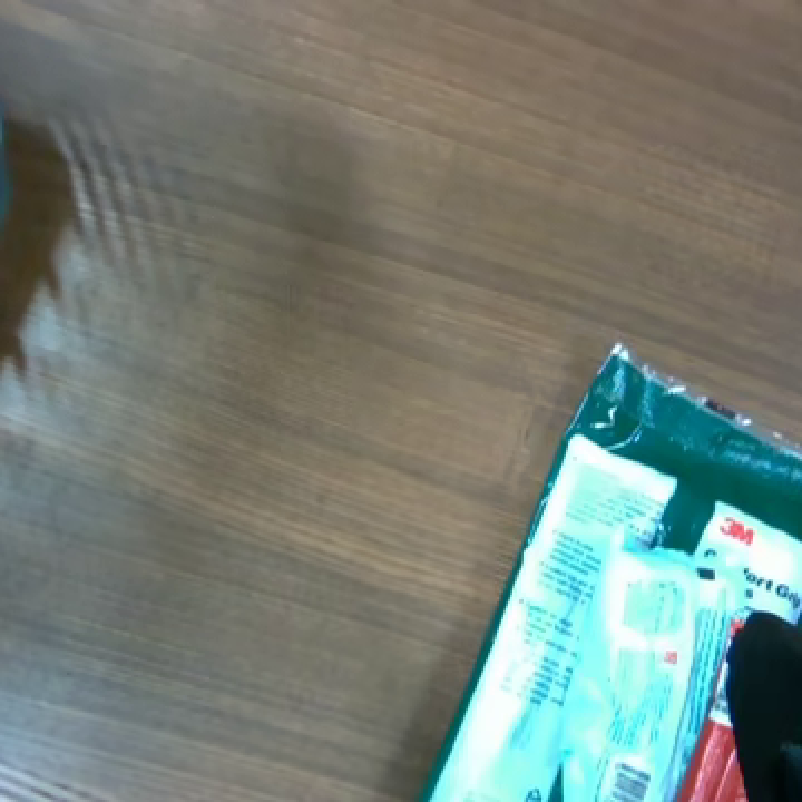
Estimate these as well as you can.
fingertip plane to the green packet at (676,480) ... 0.205 m.
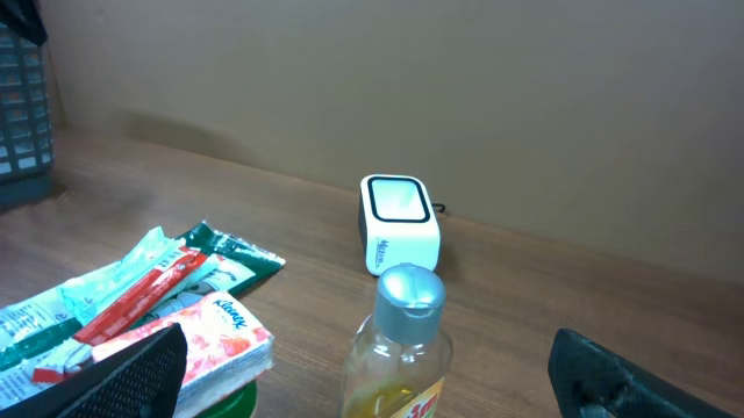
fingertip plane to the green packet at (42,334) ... 0.159 m.
